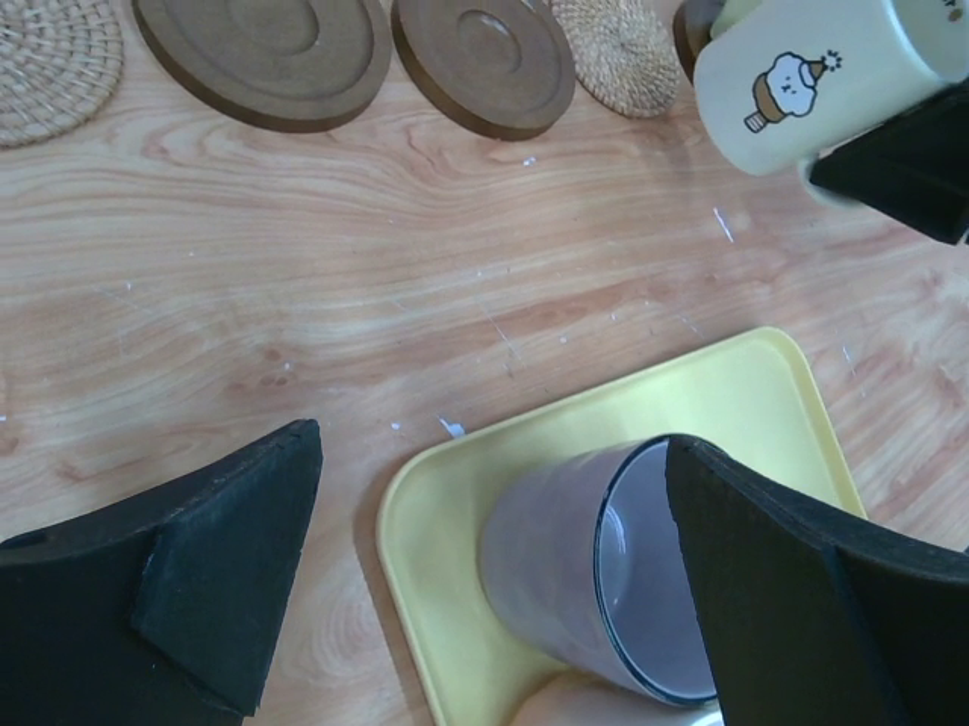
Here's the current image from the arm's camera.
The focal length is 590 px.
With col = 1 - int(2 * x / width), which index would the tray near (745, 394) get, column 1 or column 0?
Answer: column 0
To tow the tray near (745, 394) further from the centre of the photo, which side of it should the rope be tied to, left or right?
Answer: right
